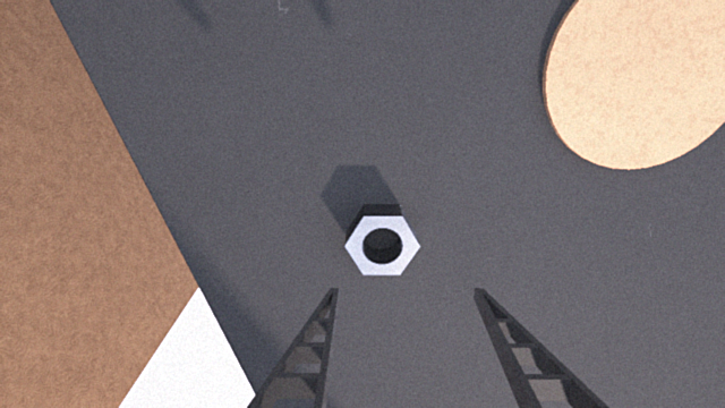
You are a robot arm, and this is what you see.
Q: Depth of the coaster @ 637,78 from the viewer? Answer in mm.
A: 188 mm
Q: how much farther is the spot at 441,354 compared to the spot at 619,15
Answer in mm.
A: 71 mm
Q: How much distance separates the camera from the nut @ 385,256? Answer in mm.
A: 215 mm
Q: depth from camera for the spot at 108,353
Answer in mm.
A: 493 mm
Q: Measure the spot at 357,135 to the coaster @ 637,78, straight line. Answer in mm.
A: 130 mm
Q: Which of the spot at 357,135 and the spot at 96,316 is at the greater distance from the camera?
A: The spot at 96,316
